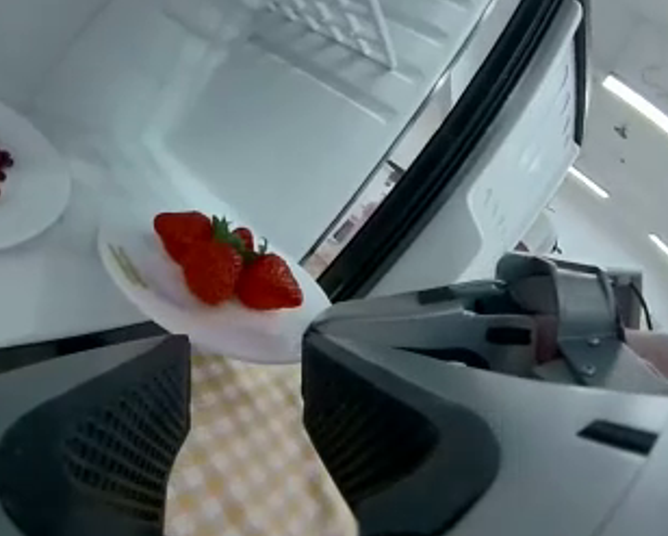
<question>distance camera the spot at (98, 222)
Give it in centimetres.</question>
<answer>Around 16 cm</answer>
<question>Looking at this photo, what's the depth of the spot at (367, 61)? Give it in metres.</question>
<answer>Around 0.25 m</answer>
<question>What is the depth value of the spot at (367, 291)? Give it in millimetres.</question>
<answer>Around 302 mm</answer>
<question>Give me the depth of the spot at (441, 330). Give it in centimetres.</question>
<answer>Around 17 cm</answer>
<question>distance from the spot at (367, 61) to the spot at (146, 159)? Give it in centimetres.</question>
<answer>Around 24 cm</answer>
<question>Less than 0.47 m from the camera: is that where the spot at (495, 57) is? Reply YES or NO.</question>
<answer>YES</answer>
